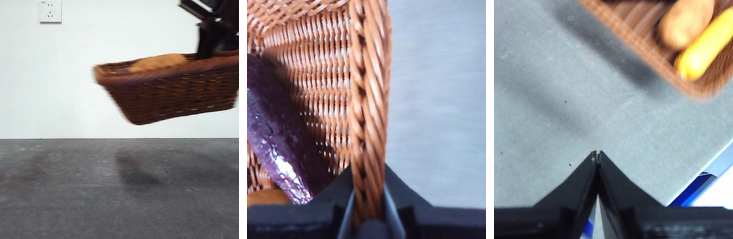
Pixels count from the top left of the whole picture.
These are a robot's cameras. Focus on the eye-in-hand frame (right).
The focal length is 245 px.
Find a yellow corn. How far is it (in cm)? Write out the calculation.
Position in the image: (708, 43)
Endpoints: (701, 34), (719, 52)
Apparent size = sqrt((719 - 701)^2 + (52 - 34)^2) = 25 px
Physical size ≈ 3.7 cm
Distance from the camera = focal length * physical size / apparent size = 245 * 3.7 / 25 = 36.3 cm
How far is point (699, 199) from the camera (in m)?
0.414
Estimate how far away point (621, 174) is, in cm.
9.8
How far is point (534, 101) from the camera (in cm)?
48.0
